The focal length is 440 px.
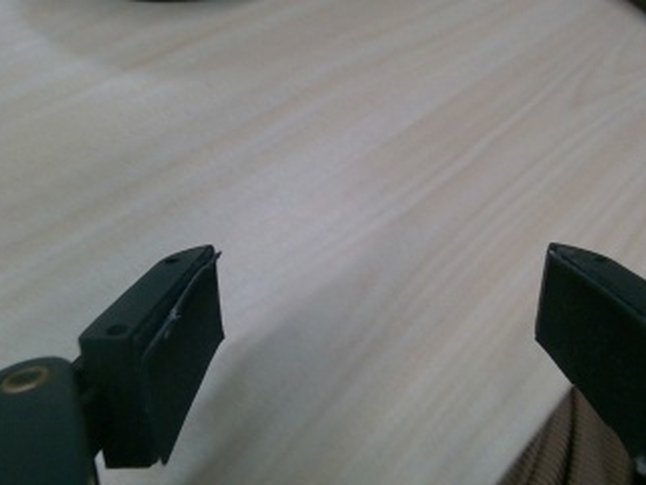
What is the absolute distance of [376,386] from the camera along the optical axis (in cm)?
13.2

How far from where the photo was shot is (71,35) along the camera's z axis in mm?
170

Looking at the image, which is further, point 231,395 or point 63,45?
point 63,45

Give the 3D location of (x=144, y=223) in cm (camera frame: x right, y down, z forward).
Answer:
(-5.8, -0.6, 14.3)

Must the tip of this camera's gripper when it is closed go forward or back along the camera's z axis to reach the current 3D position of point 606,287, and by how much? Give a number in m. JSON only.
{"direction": "back", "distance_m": 0.037}

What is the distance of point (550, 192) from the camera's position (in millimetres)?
175

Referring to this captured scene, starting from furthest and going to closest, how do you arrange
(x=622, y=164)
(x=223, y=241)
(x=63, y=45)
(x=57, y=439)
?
(x=622, y=164) → (x=63, y=45) → (x=223, y=241) → (x=57, y=439)

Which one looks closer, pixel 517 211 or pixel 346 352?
pixel 346 352

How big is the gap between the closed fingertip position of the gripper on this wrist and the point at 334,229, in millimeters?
43

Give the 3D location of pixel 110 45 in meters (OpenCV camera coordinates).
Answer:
(-0.083, -0.077, 0.172)

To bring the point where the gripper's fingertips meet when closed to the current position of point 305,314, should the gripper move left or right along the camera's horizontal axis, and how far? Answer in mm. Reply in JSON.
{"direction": "left", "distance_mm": 19}

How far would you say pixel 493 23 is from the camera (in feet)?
0.711

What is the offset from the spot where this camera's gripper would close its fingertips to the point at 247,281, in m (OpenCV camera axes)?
(-0.038, 0.006, 0.027)

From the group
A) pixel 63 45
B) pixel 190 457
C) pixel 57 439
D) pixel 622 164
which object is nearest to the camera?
pixel 57 439

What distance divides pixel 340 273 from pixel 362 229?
0.019 meters

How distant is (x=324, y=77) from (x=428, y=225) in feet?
0.252

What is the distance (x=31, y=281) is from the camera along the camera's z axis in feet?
0.425

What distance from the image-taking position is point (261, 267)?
0.143 m

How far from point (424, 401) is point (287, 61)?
0.464 ft

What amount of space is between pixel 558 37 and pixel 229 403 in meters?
0.233

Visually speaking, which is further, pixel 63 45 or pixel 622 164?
pixel 622 164

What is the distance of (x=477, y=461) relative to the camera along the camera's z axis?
0.127 metres

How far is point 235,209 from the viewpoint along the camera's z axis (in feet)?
0.492

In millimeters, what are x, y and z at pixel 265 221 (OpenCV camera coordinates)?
(-19, -7, 150)

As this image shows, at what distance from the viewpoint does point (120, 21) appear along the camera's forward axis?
178 millimetres

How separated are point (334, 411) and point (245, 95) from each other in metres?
0.120

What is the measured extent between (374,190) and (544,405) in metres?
0.091
